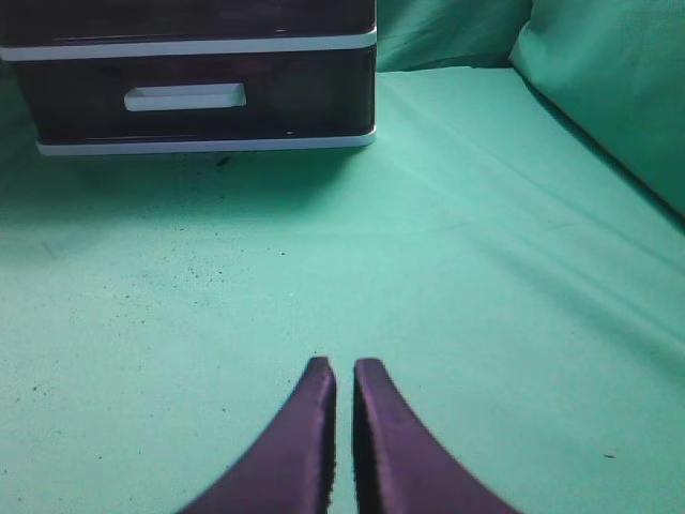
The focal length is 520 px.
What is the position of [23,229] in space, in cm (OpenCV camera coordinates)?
(-26.1, -0.6, 43.0)

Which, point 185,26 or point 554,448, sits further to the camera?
point 185,26

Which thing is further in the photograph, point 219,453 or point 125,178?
point 125,178

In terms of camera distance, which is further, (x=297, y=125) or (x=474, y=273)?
(x=297, y=125)

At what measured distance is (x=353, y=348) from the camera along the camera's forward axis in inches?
12.55

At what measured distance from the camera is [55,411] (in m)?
0.295

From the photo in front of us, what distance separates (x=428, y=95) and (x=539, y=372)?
0.390m

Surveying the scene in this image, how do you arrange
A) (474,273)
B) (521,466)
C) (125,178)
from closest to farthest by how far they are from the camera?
(521,466), (474,273), (125,178)

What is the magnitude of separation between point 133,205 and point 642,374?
394 millimetres

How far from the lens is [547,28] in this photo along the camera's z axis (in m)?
0.629

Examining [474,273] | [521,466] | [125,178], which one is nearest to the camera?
[521,466]

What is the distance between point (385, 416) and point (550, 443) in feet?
0.704

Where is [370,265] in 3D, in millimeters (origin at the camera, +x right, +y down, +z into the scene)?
(19, 20, 378)

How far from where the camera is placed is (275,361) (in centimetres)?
31.5

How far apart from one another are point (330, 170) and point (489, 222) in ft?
0.503

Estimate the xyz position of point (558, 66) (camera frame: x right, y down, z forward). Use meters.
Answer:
(0.237, -0.190, 0.589)

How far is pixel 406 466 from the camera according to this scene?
0.247 feet

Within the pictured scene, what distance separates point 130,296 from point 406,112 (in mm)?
348

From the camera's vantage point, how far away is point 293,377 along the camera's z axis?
305 millimetres

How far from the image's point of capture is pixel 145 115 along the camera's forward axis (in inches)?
19.42

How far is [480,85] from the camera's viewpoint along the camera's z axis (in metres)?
0.628

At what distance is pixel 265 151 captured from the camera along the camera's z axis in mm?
515

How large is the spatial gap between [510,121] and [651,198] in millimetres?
168
